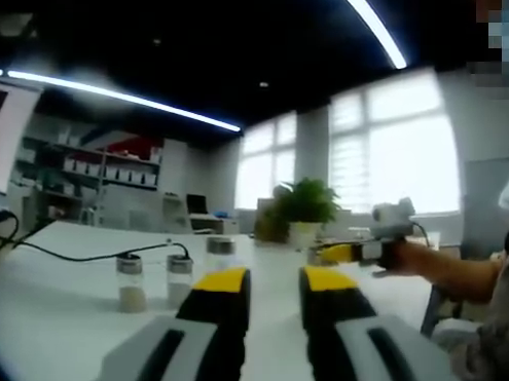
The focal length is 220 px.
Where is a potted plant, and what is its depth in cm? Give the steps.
Position in the image: (305, 206)
Endpoints: (281, 222), (335, 195)
Apparent size = sqrt((335 - 281)**2 + (222 - 195)**2) = 60 px
Actual size ~ 32.8 cm
Distance = focal length * actual size / apparent size = 220 * 32.8 / 60 = 120.3 cm
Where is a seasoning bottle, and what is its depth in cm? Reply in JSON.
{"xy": [130, 264], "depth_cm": 24.4}
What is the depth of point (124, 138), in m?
4.229
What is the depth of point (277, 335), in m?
0.244
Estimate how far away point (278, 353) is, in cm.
19.7
